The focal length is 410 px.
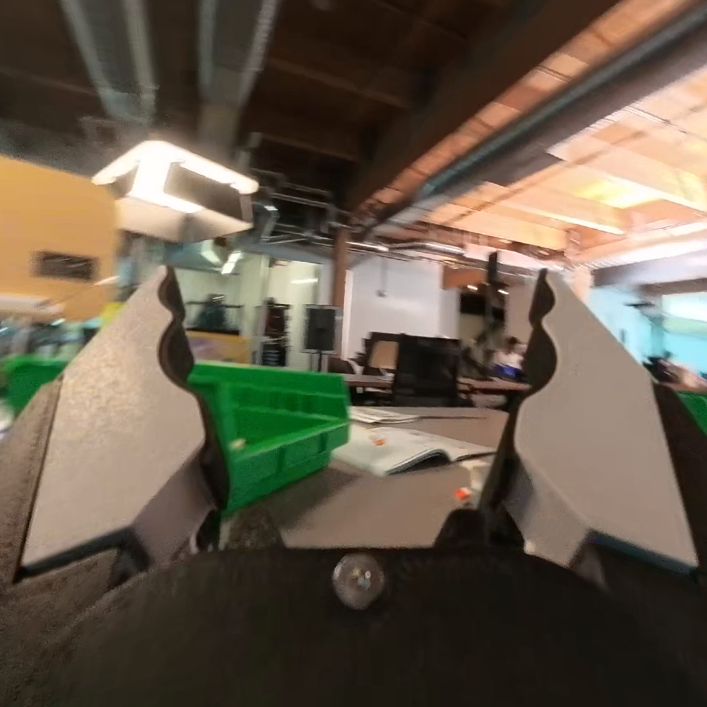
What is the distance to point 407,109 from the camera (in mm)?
3864

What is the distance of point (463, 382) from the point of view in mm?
3184

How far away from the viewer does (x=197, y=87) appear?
11.568 ft

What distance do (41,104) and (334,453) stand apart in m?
5.146

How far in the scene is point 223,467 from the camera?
8.3 centimetres

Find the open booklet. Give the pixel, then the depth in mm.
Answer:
[408,449], 528 mm

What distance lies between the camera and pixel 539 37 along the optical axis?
2.401 m

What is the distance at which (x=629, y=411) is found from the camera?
0.258ft

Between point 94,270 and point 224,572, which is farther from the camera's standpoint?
point 94,270

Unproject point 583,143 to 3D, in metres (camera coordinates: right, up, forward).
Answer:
(2.549, 2.338, 4.208)

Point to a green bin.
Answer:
(276,431)

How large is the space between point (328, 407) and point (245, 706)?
0.452 m

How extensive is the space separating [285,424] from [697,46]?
2.918m

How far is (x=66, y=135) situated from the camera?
14.553 feet

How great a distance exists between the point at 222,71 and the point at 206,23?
0.441 m

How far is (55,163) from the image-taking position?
4477 millimetres

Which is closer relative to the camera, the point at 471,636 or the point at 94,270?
the point at 471,636

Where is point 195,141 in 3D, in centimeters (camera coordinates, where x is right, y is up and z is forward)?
(-173.4, 234.3, 426.4)
